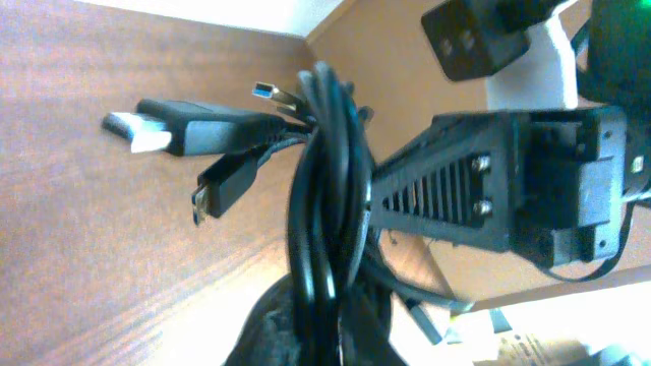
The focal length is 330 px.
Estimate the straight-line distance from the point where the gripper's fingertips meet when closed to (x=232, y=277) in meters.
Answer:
0.353

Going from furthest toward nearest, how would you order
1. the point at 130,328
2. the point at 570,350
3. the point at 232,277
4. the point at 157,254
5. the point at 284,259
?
the point at 570,350, the point at 284,259, the point at 232,277, the point at 157,254, the point at 130,328

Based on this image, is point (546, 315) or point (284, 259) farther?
point (546, 315)

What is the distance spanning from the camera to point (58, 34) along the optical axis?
1.282 feet

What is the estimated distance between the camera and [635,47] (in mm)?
165

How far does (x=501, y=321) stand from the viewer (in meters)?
2.393

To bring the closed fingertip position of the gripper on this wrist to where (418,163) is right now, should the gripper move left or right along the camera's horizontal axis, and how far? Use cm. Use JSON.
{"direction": "right", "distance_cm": 4.3}

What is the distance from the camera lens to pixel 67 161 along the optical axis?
13.31 inches

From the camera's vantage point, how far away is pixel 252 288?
43.1 centimetres

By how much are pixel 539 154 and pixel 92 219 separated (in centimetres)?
38.3

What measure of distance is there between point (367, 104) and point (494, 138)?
74.2 centimetres

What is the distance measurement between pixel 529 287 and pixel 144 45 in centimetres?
90.7

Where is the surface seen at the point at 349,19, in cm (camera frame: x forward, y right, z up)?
(84.6, 6.0, 42.2)

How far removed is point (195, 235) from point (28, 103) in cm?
21.8

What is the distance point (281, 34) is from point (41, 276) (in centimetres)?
70.0

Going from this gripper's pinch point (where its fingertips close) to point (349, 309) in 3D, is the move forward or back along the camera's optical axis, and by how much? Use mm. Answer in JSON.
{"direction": "back", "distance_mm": 20}

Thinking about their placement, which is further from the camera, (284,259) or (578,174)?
(284,259)

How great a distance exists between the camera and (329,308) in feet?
0.261

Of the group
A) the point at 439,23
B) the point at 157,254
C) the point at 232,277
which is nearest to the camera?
the point at 439,23

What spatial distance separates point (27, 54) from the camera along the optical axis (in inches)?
13.99

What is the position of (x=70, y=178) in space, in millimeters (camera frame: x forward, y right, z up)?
(332, -260, 5)

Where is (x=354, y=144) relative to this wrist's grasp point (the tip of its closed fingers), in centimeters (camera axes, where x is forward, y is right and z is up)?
(0.1, 0.9, 4.5)

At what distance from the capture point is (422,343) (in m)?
0.662

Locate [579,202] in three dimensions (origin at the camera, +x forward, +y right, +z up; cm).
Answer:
(13.4, 10.4, -0.8)

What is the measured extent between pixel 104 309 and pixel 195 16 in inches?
19.83

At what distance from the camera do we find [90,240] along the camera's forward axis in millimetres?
321

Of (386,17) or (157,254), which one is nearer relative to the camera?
(157,254)
